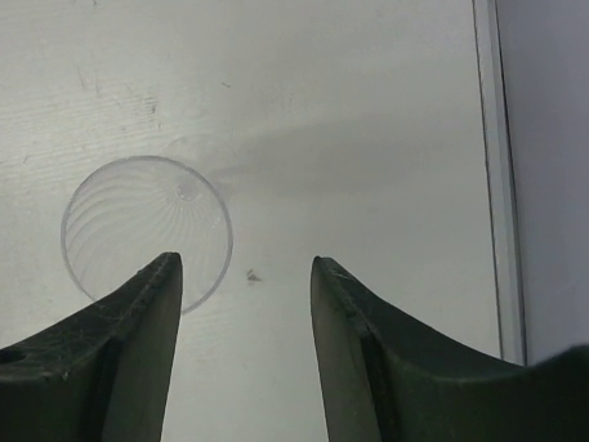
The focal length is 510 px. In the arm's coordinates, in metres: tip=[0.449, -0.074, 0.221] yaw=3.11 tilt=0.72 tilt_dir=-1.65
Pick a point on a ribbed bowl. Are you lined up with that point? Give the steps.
Ribbed bowl: at (142, 208)
Spot straight below the gripper: (235, 182)
Error right in the image ≈ -0.066 m
Error up in the image ≈ -0.019 m
Image right, in the arm's axes = (cos(yaw), sin(yaw)) = (cos(3.11), sin(3.11)) = (-1.000, 0.032)
Image up, in the arm's axes = (-sin(yaw), cos(yaw)) = (-0.032, -1.000)
Move = error right * image right + error up * image up = -0.066 * (-1.000, 0.032) + (-0.019) * (-0.032, -1.000) = (0.067, 0.017) m
Goal = tip + move = (0.449, -0.074) + (0.067, 0.017) = (0.516, -0.057) m
Distance to move = sqrt(0.067^2 + 0.017^2) = 0.069 m
Lined up (within 0.02 m)? 0.069 >= 0.02, so no
